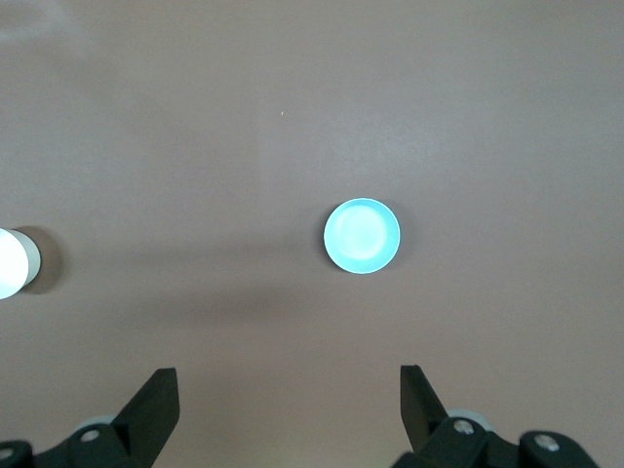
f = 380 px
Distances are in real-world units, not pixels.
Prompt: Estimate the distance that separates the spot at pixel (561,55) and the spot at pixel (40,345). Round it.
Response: In the real scene, the spot at pixel (561,55) and the spot at pixel (40,345) are separated by 102 cm, point to point.

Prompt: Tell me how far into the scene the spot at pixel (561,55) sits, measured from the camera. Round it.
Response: The spot at pixel (561,55) is at a depth of 60 cm.

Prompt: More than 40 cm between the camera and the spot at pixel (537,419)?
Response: yes

